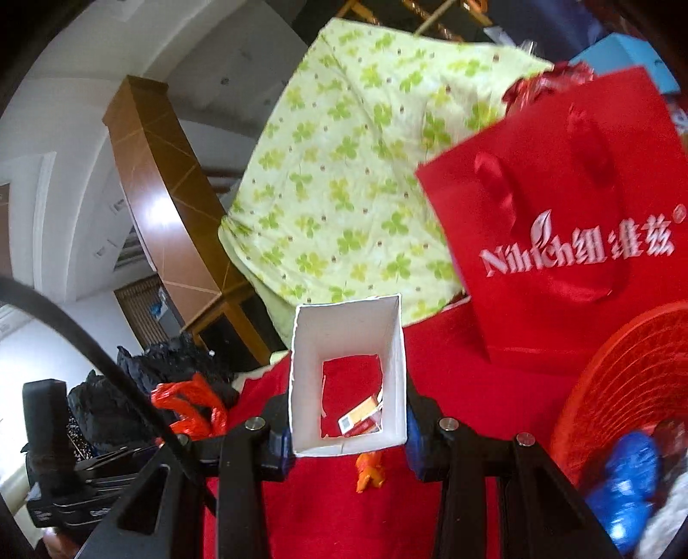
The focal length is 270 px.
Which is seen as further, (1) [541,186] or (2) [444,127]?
(2) [444,127]

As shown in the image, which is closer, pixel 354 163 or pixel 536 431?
pixel 536 431

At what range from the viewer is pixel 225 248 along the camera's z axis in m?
1.264

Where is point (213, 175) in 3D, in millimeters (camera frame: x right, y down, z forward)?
(-2024, -1912, 3267)

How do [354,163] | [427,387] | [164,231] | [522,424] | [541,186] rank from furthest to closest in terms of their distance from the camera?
[164,231] → [354,163] → [427,387] → [522,424] → [541,186]

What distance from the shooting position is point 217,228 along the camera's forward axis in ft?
4.234

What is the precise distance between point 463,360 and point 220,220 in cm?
141.1

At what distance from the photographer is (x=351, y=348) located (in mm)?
126

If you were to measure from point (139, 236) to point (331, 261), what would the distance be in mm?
1191

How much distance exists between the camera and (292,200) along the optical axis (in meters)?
1.117

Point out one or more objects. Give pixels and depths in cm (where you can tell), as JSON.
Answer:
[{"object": "orange scrap", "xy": [370, 471], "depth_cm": 31.4}, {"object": "basket", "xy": [624, 379]}, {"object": "small orange-and-white pack", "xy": [361, 419], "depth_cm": 41.9}]

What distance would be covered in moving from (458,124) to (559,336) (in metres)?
0.538

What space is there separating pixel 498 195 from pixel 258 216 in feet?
3.833

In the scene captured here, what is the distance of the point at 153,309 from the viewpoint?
397.1 centimetres

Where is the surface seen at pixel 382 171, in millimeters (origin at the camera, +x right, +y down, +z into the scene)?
(137, -526, 963)

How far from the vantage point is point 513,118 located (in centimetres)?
17.8

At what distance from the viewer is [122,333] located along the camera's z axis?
326.0 centimetres

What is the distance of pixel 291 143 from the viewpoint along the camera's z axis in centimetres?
104.8
